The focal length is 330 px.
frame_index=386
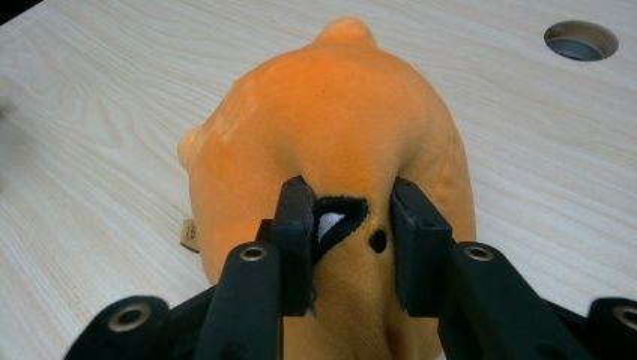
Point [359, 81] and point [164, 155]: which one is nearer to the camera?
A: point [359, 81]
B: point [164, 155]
A: point [359, 81]
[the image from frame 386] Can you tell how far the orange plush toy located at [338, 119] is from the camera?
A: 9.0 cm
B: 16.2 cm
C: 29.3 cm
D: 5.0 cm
A: 9.0 cm
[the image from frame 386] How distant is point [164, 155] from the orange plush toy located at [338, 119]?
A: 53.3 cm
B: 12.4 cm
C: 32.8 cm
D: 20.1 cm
D: 20.1 cm
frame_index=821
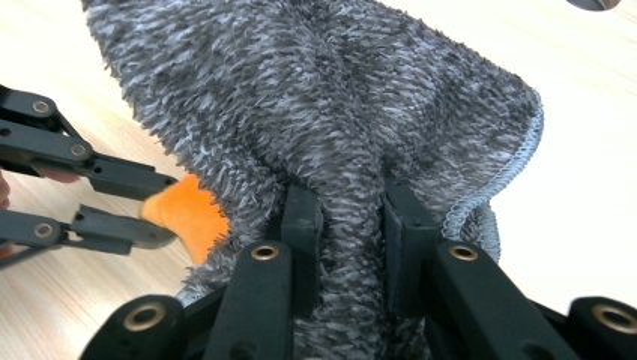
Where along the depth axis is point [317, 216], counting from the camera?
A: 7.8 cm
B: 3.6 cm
A: 7.8 cm
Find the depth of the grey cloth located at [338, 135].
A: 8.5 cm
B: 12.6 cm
A: 8.5 cm
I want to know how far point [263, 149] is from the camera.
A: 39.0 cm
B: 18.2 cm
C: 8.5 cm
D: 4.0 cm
C: 8.5 cm
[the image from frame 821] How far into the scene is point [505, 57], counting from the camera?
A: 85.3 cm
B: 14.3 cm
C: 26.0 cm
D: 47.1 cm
C: 26.0 cm
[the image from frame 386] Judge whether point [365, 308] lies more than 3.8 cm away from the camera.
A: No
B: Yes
B: Yes
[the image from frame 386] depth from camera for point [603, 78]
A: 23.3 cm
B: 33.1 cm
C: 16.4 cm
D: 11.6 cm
A: 23.3 cm
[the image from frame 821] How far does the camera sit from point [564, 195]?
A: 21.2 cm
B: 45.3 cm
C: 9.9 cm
A: 21.2 cm
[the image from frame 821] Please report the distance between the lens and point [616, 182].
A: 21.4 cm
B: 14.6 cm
A: 21.4 cm
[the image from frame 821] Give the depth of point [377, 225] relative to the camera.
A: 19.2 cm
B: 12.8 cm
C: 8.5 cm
C: 8.5 cm
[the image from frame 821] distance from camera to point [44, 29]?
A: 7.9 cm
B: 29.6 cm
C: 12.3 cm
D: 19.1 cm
B: 29.6 cm
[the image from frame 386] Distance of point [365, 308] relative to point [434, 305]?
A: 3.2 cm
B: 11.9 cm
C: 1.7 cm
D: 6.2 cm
C: 1.7 cm
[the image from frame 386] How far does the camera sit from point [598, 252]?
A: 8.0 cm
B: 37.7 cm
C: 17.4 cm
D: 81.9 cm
C: 17.4 cm
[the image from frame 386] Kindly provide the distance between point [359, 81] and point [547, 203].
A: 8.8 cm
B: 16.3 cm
B: 16.3 cm
